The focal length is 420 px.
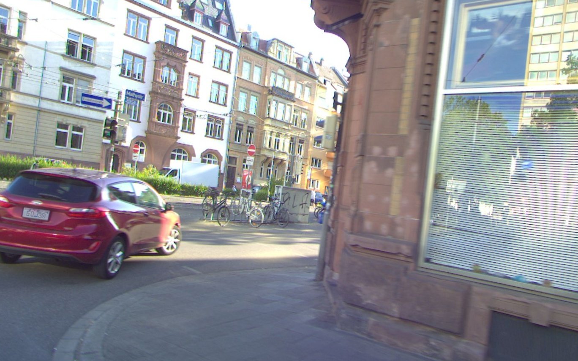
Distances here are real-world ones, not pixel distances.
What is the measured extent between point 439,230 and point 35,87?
130 feet

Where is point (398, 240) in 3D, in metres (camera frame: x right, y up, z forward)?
(1.14, -0.60, 4.26)

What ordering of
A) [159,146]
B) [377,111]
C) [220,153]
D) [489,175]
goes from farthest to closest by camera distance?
1. [220,153]
2. [159,146]
3. [377,111]
4. [489,175]

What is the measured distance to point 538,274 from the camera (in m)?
3.76

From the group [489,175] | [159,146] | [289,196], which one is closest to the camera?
[489,175]

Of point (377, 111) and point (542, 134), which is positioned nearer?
point (542, 134)

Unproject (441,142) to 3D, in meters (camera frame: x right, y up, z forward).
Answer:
(1.60, 0.38, 4.28)

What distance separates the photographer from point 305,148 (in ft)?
196

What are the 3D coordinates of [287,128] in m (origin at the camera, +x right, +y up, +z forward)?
(-0.07, 6.56, 55.25)

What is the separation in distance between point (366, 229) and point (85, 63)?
4050 cm

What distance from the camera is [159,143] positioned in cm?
4349

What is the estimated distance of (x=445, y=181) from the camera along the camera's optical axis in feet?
14.2

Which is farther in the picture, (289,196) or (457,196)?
(289,196)

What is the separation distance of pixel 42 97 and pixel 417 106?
1556 inches

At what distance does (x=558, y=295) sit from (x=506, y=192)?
40.1 inches

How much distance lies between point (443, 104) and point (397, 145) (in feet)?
1.97

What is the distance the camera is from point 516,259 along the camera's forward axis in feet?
12.7

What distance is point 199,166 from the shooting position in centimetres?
4214

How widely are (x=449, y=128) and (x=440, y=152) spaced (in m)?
0.32

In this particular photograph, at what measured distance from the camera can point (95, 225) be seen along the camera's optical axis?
5.61 meters

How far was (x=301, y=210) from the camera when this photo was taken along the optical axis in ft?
67.0

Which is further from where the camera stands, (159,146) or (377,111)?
(159,146)

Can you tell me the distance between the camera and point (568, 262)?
3.68 meters
